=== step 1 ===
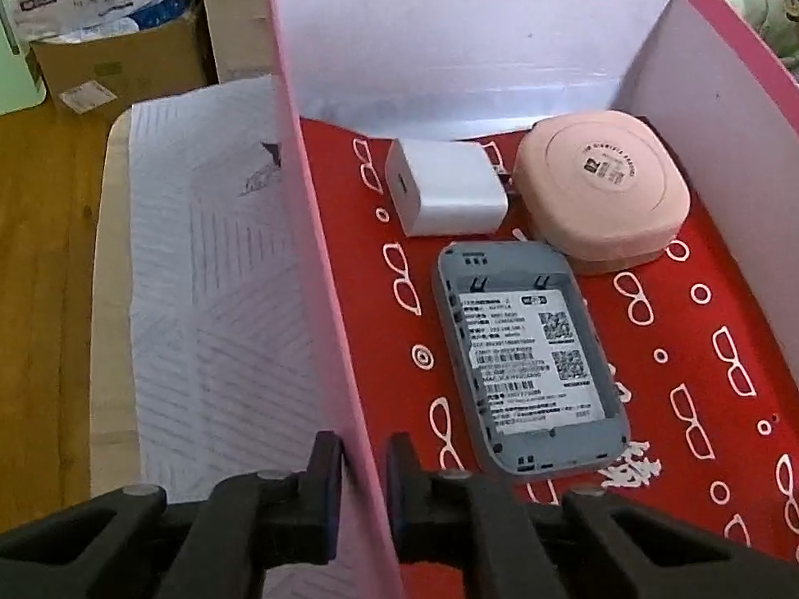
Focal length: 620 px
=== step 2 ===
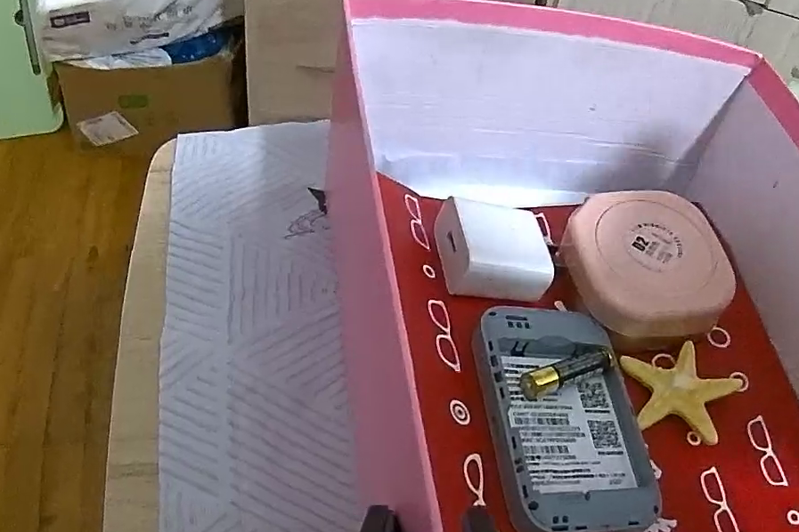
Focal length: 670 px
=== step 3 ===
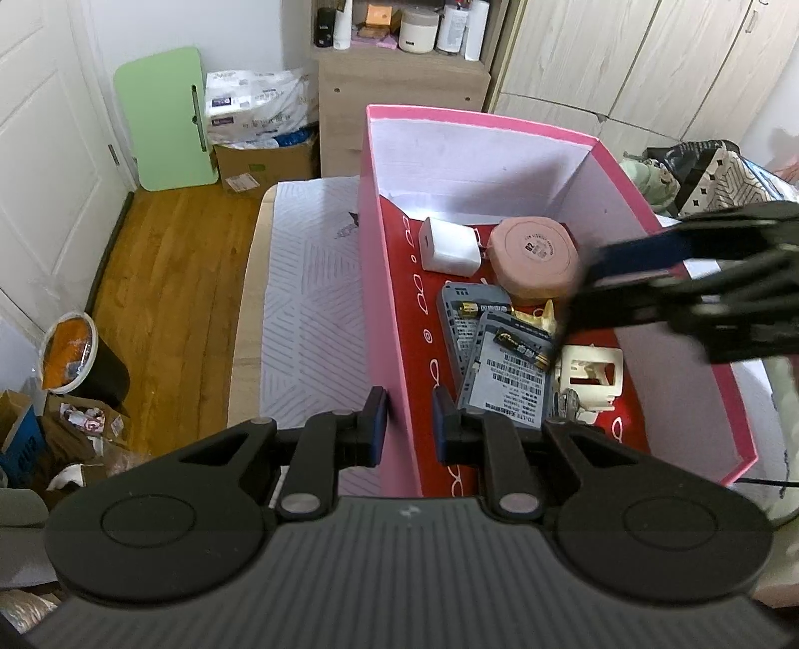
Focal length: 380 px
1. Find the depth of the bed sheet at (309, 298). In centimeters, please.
28
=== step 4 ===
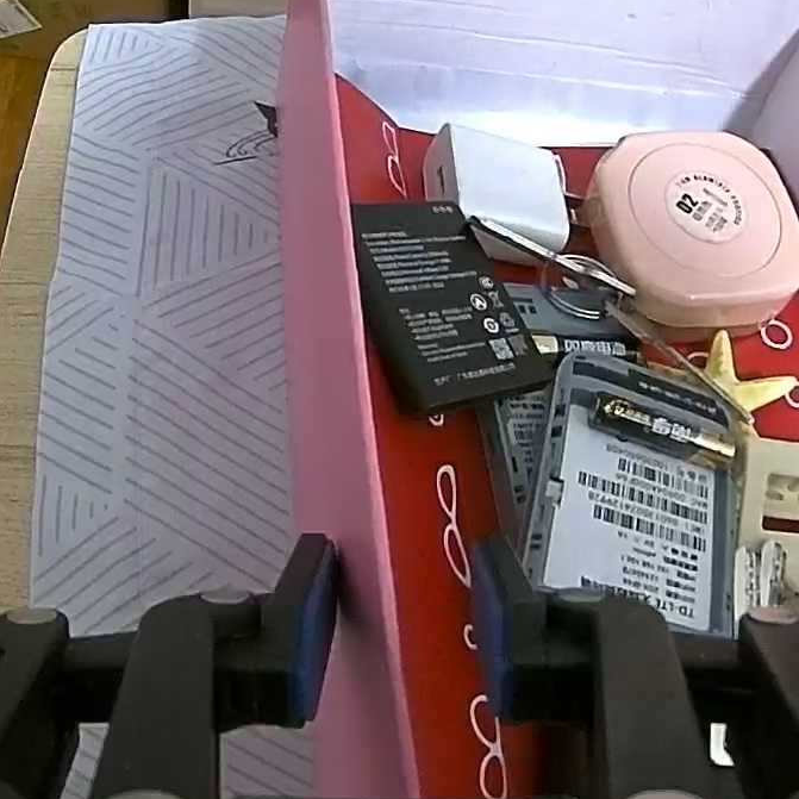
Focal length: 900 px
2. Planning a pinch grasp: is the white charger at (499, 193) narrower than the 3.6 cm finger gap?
No
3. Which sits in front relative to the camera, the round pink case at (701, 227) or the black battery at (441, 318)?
black battery
